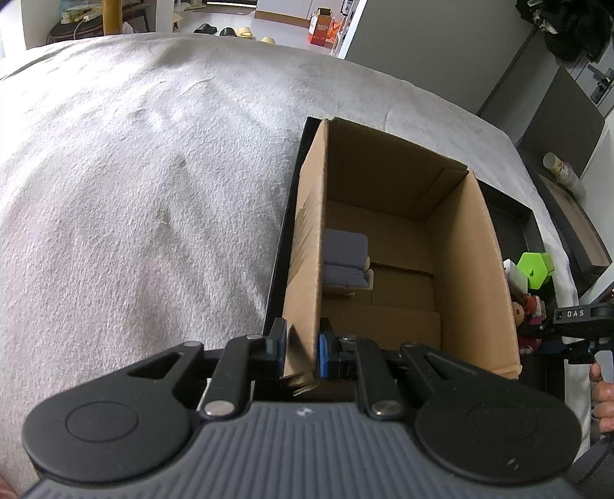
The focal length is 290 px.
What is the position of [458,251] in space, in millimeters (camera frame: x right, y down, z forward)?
(142, -5, 235)

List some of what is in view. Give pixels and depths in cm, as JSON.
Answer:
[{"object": "nubby white bed cover", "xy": [134, 191], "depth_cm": 25.1}, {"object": "cardboard box", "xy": [476, 268], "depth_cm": 20.7}]

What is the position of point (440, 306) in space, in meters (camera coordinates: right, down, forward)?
(0.134, 0.048, 0.254)

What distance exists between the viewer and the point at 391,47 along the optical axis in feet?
3.857

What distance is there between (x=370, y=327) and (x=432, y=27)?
63.05 inches

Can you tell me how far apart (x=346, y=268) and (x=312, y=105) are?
0.325 metres

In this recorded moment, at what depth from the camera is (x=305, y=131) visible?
1.020 feet

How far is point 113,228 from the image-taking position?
0.747ft

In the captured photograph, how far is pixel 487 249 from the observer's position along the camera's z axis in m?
0.196

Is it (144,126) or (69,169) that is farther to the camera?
(144,126)

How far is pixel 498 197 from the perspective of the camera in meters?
0.369

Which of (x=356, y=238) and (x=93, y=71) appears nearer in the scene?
(x=356, y=238)

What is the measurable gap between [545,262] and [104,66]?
0.862m

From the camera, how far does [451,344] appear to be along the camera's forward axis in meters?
0.223

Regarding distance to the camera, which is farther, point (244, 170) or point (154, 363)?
point (244, 170)

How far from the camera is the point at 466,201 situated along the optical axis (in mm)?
228

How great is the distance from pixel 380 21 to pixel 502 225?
1343mm

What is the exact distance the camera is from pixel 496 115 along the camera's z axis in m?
1.241
